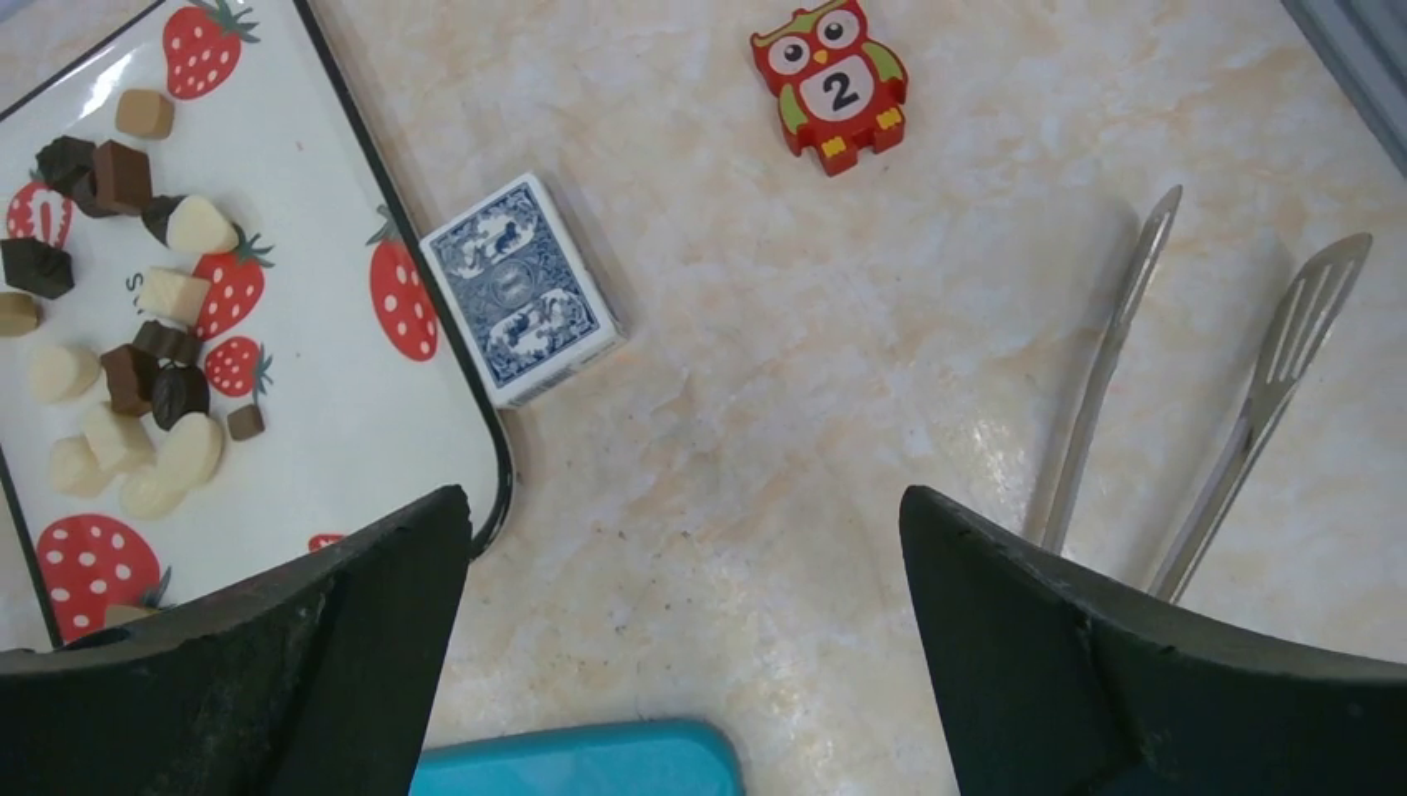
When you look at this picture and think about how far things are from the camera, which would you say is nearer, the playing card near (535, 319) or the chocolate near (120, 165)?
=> the playing card
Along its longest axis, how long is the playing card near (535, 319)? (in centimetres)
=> 9.2 cm
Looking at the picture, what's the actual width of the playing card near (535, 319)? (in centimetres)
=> 6.4 cm
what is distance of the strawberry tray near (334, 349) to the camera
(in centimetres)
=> 35.9 cm
